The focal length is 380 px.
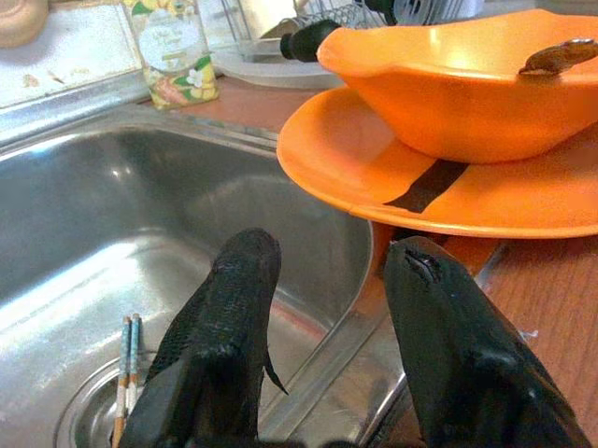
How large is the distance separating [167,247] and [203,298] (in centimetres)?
38.9

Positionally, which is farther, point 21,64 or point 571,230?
point 21,64

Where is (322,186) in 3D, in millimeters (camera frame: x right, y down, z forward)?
(10, -18, 179)

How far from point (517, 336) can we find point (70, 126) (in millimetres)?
453

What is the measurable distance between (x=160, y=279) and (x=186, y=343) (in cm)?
37.8

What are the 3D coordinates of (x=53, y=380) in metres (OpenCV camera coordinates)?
(-0.218, 0.137, 0.329)

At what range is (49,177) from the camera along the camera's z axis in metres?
0.372

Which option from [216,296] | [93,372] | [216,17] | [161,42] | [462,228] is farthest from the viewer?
[216,17]

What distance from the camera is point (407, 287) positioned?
8.8 centimetres

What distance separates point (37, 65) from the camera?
420mm

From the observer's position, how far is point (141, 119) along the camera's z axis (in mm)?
384

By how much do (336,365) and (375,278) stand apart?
4.5cm

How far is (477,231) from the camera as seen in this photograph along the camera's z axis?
12.9 cm

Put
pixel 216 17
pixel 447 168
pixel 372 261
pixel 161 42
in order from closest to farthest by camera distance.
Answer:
pixel 372 261, pixel 447 168, pixel 161 42, pixel 216 17

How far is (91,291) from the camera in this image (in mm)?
405

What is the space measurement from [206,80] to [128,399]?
0.328 m

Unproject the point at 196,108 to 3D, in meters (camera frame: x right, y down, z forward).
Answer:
(-0.116, -0.128, 0.413)

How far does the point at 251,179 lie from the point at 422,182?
0.481 ft

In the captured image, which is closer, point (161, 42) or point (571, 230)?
point (571, 230)

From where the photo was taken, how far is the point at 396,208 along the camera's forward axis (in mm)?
166

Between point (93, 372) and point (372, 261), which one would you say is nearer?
point (372, 261)

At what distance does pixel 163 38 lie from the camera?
0.387 metres

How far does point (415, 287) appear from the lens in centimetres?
8.2
